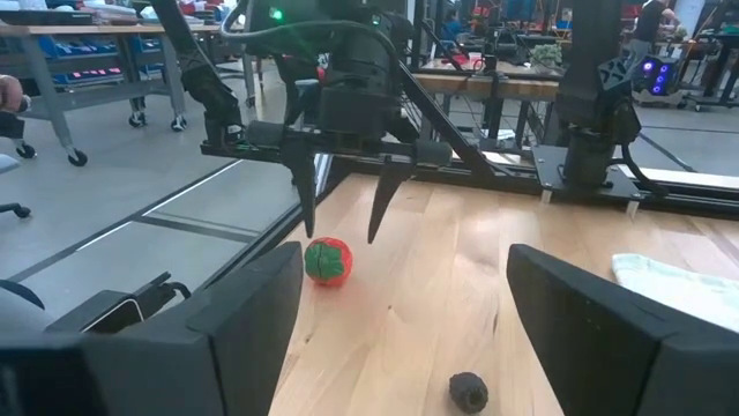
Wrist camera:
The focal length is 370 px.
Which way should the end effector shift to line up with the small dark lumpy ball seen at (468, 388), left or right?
right
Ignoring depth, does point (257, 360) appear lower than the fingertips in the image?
yes
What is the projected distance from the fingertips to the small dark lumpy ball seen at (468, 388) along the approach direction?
0.079 meters
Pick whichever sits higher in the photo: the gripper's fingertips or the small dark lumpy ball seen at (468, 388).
the gripper's fingertips
